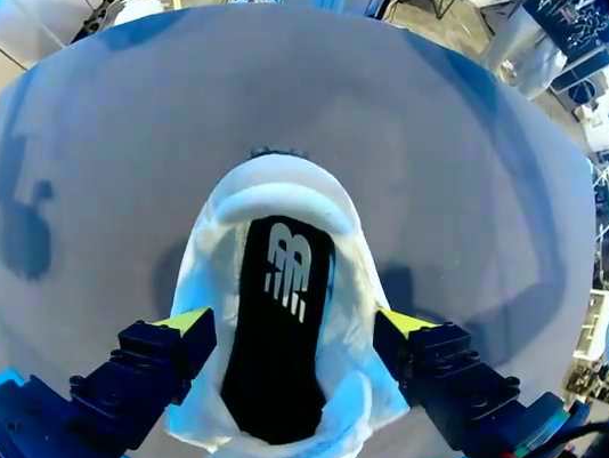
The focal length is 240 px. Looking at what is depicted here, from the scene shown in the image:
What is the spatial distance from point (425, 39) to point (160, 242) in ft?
1.261

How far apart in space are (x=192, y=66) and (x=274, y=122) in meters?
0.114

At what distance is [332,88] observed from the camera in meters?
0.196

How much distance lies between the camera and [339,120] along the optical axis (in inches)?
7.67

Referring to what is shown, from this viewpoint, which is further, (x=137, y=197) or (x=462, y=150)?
(x=462, y=150)

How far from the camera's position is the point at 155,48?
179mm

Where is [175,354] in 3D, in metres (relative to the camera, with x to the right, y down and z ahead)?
(-0.042, 0.042, 0.063)

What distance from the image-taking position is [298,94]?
0.192 meters

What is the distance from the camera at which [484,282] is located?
205 mm

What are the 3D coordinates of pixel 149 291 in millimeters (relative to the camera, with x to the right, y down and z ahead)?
(-134, 56, 174)

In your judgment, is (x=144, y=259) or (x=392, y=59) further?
(x=392, y=59)

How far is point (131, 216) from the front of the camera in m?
0.175

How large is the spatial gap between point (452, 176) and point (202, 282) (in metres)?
0.232

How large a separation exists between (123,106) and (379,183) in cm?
26.8

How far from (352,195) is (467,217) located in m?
0.127

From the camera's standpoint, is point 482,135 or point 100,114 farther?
point 482,135

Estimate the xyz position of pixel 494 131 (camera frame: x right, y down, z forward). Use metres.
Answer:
(0.241, -0.118, 0.215)

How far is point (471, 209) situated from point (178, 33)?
14.99 inches

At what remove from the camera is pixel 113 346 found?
0.166 meters

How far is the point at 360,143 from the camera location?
19.6 centimetres

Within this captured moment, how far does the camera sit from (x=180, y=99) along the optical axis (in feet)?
0.596
